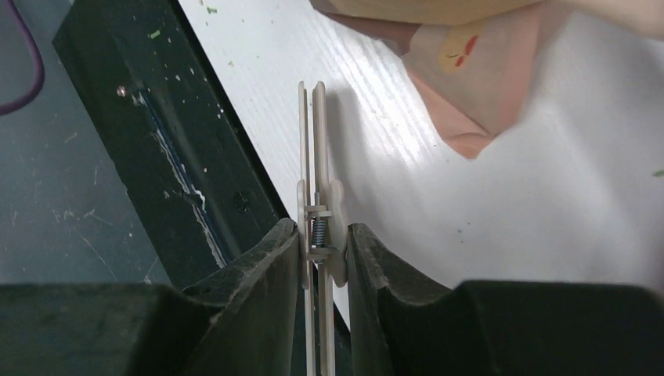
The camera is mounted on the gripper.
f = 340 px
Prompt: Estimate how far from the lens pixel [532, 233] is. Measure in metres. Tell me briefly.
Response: From the lens, pixel [532, 233] is about 0.157m away.

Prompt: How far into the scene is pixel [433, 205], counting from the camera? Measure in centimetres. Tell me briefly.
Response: The depth of pixel [433, 205] is 17.4cm.

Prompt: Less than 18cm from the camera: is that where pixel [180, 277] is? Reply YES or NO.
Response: NO

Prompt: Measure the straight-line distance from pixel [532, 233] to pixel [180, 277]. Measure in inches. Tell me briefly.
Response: The distance separating pixel [532, 233] and pixel [180, 277] is roughly 10.0in.

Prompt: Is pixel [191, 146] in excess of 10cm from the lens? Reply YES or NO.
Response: YES

